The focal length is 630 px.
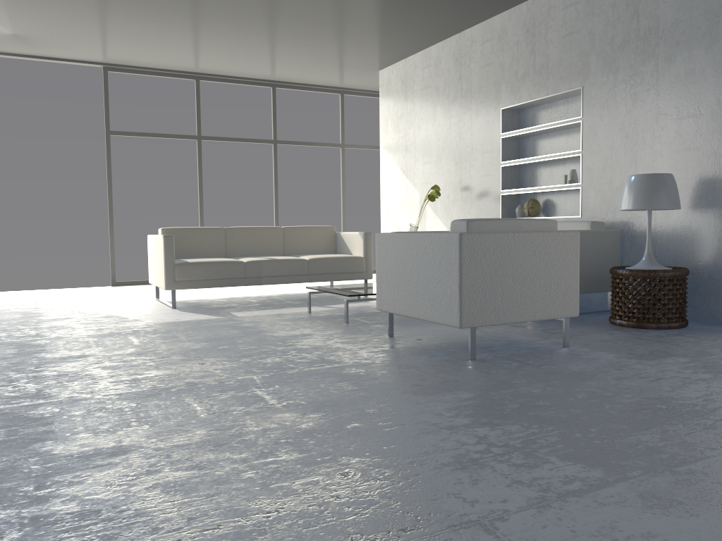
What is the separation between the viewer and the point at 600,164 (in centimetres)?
461

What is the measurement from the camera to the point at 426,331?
3.74m

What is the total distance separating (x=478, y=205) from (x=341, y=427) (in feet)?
14.0

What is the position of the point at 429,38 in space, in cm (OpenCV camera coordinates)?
(68, -230, 620)

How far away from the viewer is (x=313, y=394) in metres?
2.33

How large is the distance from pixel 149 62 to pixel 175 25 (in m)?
1.38

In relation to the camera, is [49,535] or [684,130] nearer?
[49,535]

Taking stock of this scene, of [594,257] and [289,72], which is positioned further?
[289,72]

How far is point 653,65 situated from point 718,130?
0.68m

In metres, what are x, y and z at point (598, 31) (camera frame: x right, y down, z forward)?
(1.74, -1.75, 4.57)

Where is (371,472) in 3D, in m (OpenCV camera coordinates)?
(0.03, 0.51, 1.58)

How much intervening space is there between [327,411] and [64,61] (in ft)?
20.4

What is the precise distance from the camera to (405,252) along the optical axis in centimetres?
324

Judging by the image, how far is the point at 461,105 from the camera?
606 cm

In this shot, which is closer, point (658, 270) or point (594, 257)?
point (658, 270)

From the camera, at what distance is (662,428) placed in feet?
6.21

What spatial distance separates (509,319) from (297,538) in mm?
1940

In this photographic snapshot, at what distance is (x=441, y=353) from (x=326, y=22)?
3800mm

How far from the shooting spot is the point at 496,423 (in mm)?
1966

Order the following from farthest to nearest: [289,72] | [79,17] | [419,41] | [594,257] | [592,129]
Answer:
1. [289,72]
2. [419,41]
3. [79,17]
4. [592,129]
5. [594,257]

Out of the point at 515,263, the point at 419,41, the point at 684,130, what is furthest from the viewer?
the point at 419,41

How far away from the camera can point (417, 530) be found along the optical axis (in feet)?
4.17

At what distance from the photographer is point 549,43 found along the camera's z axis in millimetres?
5005
